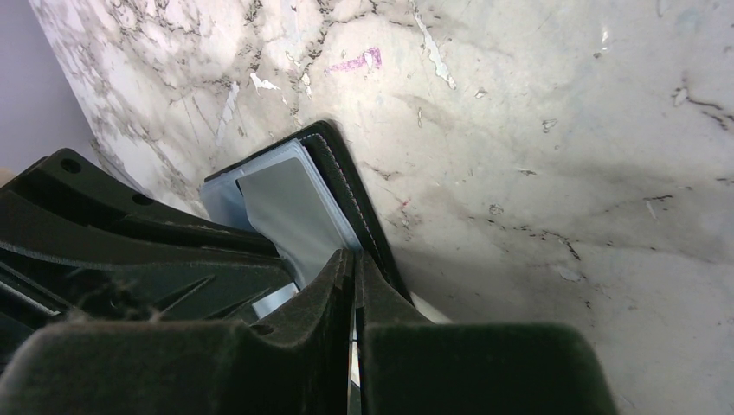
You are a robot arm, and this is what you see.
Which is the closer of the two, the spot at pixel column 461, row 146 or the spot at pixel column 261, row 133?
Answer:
the spot at pixel column 461, row 146
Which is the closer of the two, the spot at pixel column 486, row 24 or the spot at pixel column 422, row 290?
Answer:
the spot at pixel column 486, row 24
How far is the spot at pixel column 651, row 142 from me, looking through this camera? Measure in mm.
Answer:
around 68 millimeters
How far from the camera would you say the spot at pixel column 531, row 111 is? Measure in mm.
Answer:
around 81 millimeters
